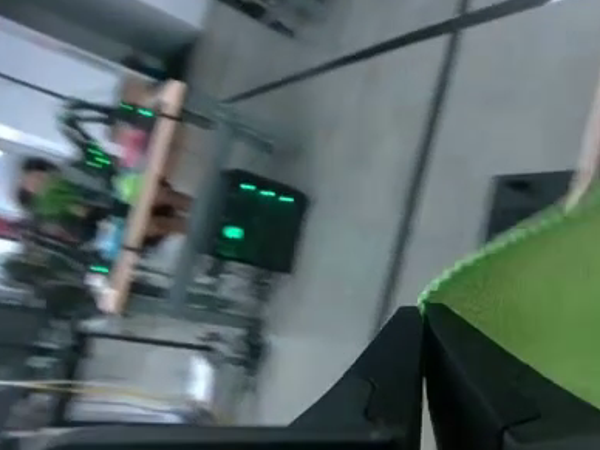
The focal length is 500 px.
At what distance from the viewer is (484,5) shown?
195.9cm

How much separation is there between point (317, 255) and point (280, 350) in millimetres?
547

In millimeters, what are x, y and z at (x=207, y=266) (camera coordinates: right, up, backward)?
(-503, -236, -2903)

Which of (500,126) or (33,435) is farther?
(33,435)

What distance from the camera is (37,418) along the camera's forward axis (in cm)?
274.0

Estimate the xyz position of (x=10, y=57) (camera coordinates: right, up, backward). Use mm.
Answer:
(-1845, 1073, -3542)

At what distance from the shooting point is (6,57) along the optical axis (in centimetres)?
353.5

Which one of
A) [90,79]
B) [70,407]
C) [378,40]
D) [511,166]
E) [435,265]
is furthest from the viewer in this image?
[90,79]

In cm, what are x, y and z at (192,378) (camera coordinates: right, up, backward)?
(-65.6, -95.5, -320.7)

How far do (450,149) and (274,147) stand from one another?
1.472 meters

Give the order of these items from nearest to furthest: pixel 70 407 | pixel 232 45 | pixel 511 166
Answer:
1. pixel 511 166
2. pixel 70 407
3. pixel 232 45

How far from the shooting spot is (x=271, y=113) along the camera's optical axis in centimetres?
362.4

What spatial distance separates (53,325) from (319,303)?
4.562 feet

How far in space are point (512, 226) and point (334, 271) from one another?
1586 mm

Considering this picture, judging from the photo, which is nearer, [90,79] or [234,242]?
[234,242]

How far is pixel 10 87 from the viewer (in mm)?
3046

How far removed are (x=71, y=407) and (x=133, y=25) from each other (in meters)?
3.397

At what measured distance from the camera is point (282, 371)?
2599 mm

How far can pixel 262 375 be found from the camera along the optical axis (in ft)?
9.111

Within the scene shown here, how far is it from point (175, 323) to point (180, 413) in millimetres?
542

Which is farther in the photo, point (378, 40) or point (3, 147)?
point (3, 147)

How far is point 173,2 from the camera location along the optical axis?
15.373ft

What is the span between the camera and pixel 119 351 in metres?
3.077
